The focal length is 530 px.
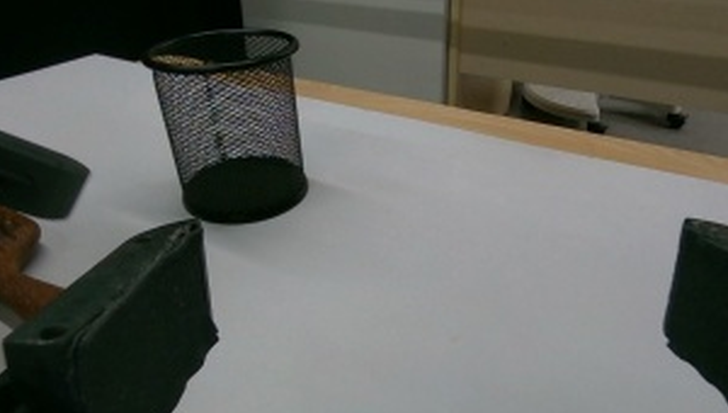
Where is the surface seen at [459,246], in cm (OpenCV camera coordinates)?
(5.5, 2.3, 29.7)

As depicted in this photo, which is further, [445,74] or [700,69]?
[445,74]

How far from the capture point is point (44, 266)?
297 mm

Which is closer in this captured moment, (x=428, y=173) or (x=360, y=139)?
(x=428, y=173)

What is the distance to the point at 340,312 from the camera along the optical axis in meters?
0.254

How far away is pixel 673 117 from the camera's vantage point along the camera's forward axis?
1.913 metres

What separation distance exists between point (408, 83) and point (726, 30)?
82.5cm

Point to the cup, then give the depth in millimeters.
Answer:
(229, 125), 299 millimeters

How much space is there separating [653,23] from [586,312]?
1.225 meters

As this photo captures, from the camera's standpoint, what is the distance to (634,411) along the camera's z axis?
0.197 meters

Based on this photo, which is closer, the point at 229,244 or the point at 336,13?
the point at 229,244

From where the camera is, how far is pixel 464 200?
341 millimetres

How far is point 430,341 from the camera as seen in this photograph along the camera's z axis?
0.773ft

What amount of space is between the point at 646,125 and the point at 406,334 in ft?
6.619

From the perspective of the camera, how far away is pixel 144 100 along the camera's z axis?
53.0cm

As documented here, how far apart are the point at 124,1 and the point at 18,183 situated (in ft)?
5.107

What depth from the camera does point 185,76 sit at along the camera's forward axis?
0.285 meters

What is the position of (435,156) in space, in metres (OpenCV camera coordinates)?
(0.055, -0.037, 0.397)
